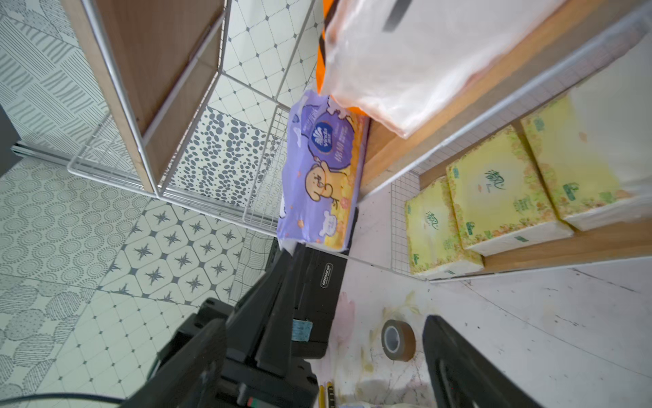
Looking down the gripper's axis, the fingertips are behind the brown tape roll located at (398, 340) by 7 in.
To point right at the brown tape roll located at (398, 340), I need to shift 5 in to the right and 11 in down.
